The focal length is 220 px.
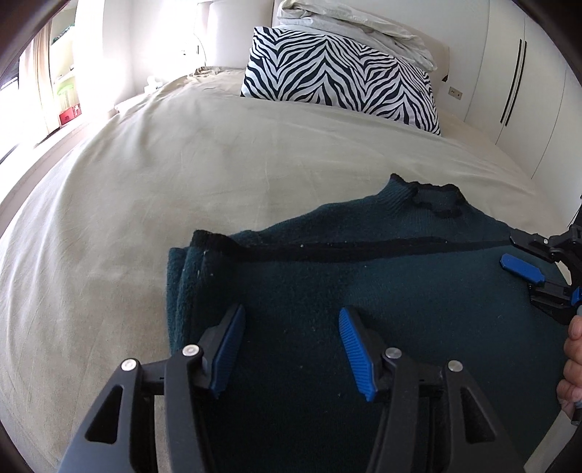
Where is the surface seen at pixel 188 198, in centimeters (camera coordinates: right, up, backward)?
(-8.9, 4.6, -17.7)

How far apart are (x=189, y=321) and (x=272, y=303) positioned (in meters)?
0.045

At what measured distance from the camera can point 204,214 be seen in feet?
0.543

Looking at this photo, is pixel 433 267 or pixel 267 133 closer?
pixel 433 267

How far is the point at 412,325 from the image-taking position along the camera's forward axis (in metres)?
0.110

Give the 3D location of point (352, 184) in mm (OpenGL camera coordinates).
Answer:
(62, 67, -212)

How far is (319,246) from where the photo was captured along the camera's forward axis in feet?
0.470

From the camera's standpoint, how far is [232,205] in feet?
0.572

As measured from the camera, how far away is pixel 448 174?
0.286 meters

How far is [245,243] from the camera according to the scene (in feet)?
0.454

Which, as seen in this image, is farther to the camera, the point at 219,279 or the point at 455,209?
the point at 455,209

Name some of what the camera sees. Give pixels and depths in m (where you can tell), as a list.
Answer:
- dark teal knitted sweater (363, 284): 0.128 m
- crumpled white duvet (349, 22)
- beige bed sheet (163, 174): 0.199 m
- zebra-striped pillow (338, 76): 0.446 m

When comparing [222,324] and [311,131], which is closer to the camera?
[222,324]

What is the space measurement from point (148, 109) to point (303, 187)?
20.71 inches

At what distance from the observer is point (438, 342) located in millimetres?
103

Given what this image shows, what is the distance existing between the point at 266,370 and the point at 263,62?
0.653 meters

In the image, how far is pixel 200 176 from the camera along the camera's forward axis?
20.0 centimetres

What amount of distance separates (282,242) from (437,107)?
152.7cm
